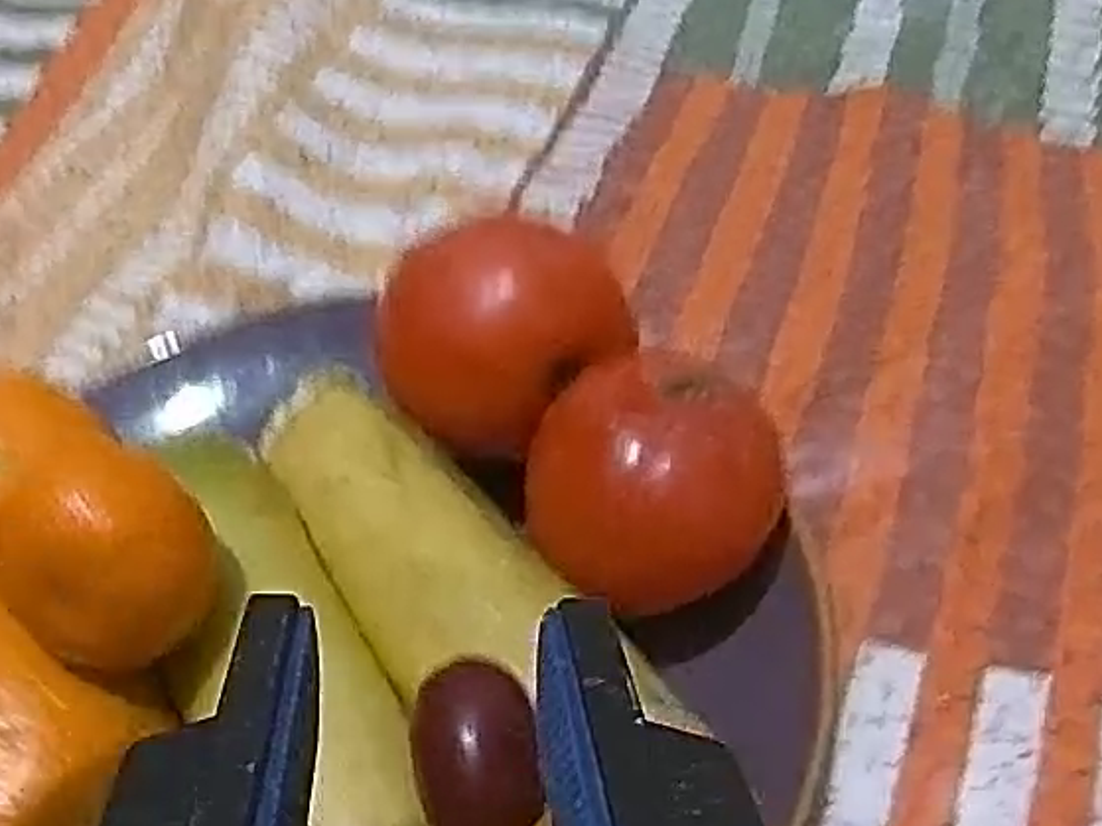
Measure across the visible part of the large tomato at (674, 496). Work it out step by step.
Real size ≈ 4.4 cm
Edge pixels: (541, 422), (763, 546)
Apparent size = √((763 − 541)² + (546 − 422)²) = 254 px
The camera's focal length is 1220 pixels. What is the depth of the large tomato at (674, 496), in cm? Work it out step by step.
Distance from the camera = focal length × real size ÷ apparent size = 1220 × 4.4 ÷ 254 = 21.1 cm
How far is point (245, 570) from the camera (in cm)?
19.4
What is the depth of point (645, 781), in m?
0.09
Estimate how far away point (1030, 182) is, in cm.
28.5
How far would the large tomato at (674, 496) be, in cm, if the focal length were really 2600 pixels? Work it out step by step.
Distance from the camera = focal length × real size ÷ apparent size = 2600 × 4.4 ÷ 254 = 45.0 cm
